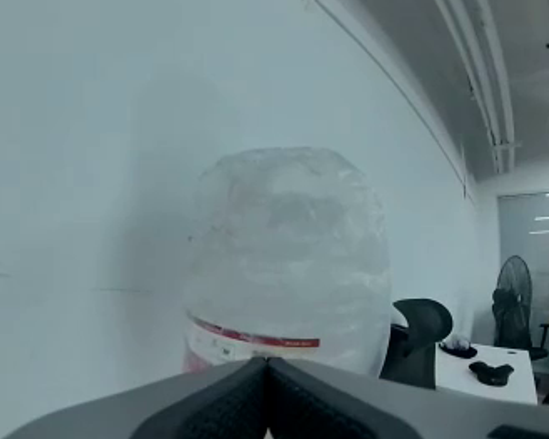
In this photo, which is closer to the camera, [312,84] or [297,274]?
[297,274]

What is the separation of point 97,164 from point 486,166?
4.360 m

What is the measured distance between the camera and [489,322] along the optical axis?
264.2 centimetres

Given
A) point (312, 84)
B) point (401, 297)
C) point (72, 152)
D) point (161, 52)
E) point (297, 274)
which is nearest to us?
point (297, 274)

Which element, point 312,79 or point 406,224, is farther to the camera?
point 406,224

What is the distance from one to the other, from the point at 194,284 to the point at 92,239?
0.179m

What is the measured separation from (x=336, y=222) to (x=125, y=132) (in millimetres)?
326

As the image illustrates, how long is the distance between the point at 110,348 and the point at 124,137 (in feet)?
1.008

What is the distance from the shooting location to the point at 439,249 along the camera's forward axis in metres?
1.388

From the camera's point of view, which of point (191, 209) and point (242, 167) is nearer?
point (242, 167)

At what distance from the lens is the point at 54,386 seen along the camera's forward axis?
22.5cm

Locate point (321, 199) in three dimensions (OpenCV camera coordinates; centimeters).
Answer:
(4.2, -1.8, 22.6)

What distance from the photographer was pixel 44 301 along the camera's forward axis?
9.44 inches

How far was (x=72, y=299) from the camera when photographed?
10.40 inches

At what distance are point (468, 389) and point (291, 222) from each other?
112.1cm

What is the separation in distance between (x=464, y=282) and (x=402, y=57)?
1994 mm

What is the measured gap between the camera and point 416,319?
27.46 inches

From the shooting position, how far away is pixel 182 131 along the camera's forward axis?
396mm

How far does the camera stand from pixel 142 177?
34.6 cm

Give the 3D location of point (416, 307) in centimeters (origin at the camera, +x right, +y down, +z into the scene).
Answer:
(47.4, 28.7, 74.8)

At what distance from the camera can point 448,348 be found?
48.35 inches

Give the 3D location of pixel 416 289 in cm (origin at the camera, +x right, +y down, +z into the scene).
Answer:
(66.3, 31.8, 106.4)

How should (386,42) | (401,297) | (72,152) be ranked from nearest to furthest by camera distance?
(72,152)
(401,297)
(386,42)
